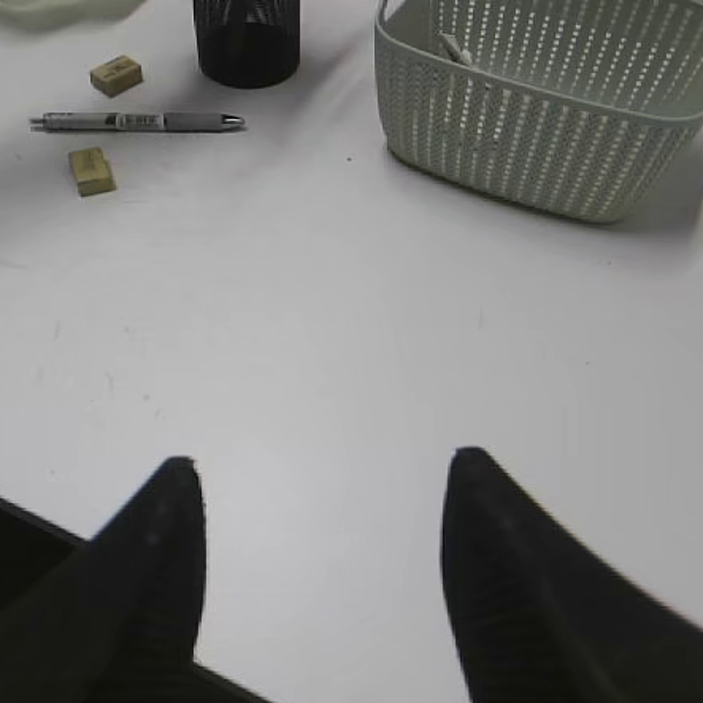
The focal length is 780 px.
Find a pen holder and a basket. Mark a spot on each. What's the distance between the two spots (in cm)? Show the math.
Pen holder: pixel (248, 38), depth ≈ 55.1 cm
Basket: pixel (576, 64), depth ≈ 55.9 cm
Gap in the image plane ≈ 23.4 cm
Depth gap = 55.9 - 55.1 = 0.8 cm
Straight-line distance = √(gap in the image plane² + depth gap²) = √(23.4² + 0.8²) = 23.4 cm
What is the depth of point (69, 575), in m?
0.08
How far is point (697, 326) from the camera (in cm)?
44.7
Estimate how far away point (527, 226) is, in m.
0.50
